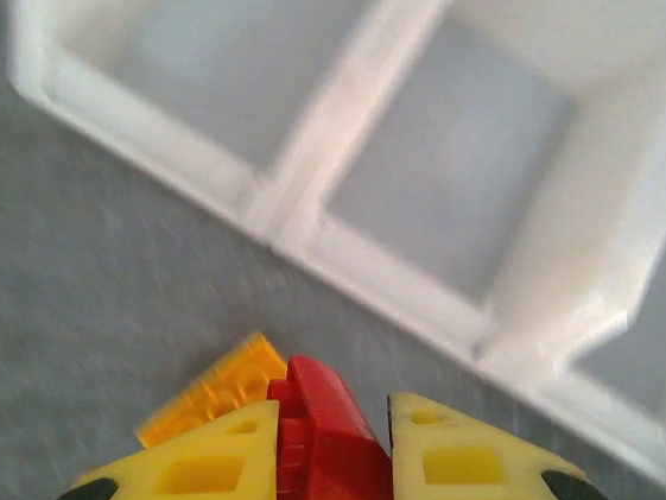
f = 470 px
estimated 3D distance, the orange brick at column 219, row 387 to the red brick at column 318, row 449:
13 cm
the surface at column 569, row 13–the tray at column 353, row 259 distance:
16 cm
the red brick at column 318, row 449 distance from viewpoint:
8 cm
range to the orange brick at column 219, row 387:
20 cm
